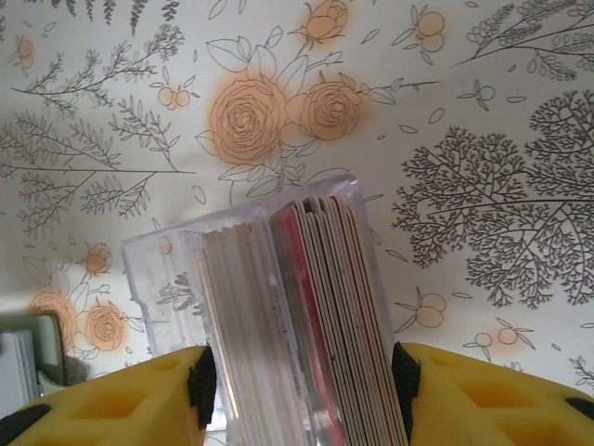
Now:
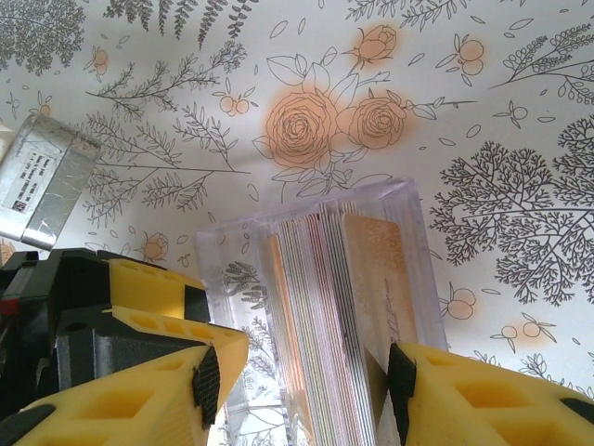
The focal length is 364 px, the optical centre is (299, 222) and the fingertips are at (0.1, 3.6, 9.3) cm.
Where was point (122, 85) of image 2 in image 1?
[52, 79]
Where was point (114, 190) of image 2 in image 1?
[50, 198]
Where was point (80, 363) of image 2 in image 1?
out of view
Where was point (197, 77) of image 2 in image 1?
[132, 67]
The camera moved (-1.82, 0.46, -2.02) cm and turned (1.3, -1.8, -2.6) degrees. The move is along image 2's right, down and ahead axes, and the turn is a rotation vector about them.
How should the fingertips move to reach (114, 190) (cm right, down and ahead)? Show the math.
In image 1: (50, 198)
Lens distortion: small
Corrected for the turn = (50, 198) rotated by (-1.3, 1.8, 2.6) degrees = (68, 196)
Disparity in x = 68 - 114 = -46 px
Pixels from centre = 68 - 299 = -231 px
Depth = (focal length · move right - pixels from centre · move ahead) / disparity = (364 · (-1.82) - (-231) · (-2.02)) / (-46) = (-662.48 - 466.62) / (-46) = -1129.1 / (-46) = 24.5 cm
Right of the camera = (x - centre x) · depth / focal length = (114 - 299) · 24.5 / 364 = -12.5 cm
Down from the camera = (y - centre y) · depth / focal length = (190 - 222) · 24.5 / 364 = -2.2 cm
Offset = (right, down, depth) - fingertips = (-12.5, -2.2, 24.5) - (0.1, 3.6, 9.3) = (-12.6, -5.8, 15.2) cm
Between the fingers? no
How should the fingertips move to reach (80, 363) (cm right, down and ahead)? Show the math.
In image 1: out of view, so can't triangulate
Estimated depth ≈ 11.7 cm
Right of the camera ≈ -7.2 cm
Down from the camera ≈ 4.6 cm
Offset = (right, down, depth) - fingertips = (-7.2, 4.6, 11.7) - (0.1, 3.6, 9.3) = (-7.3, 1.0, 2.4) cm
Between the fingers? no
